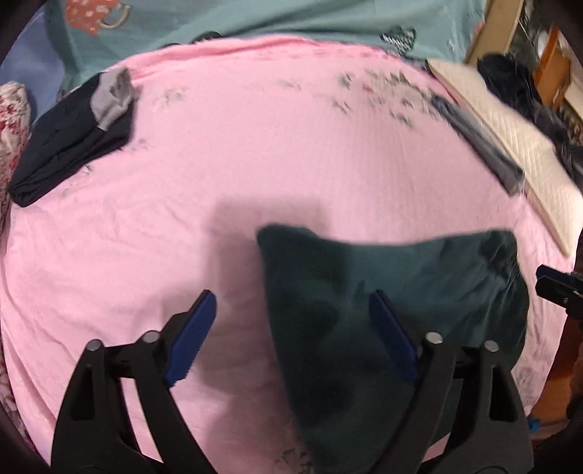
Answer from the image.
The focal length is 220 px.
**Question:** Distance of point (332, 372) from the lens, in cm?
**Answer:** 12.1 centimetres.

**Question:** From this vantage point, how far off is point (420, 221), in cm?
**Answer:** 20.3 centimetres.

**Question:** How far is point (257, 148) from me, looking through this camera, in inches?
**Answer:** 8.6 inches.

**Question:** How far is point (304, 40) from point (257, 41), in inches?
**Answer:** 4.1 inches.

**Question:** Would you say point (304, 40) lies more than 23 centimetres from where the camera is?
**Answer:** Yes.

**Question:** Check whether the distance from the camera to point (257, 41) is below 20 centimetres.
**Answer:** No.

